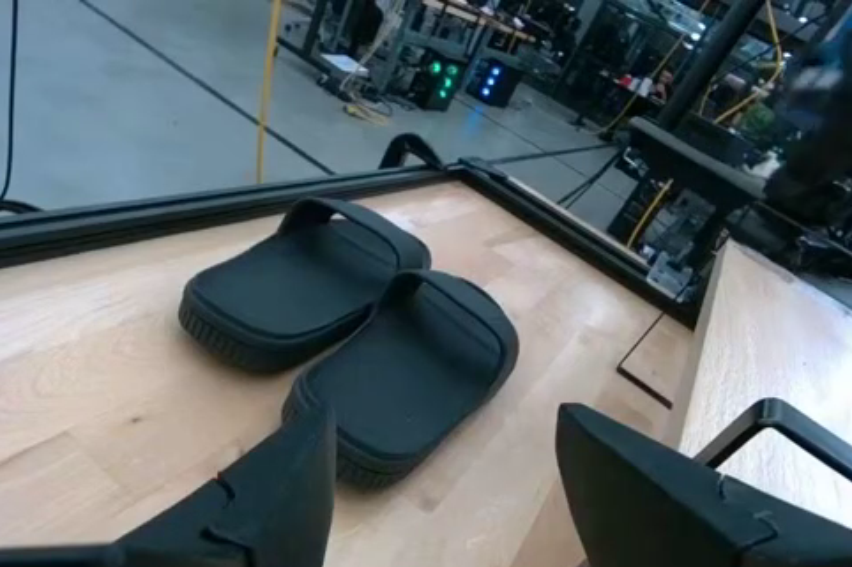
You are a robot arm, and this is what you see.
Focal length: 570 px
| the black slides at 359,340 along-axis offset from fingertips | 9.1 inches |
| the black slides at 359,340 lateral position vs fingertips | left 1.3 inches |
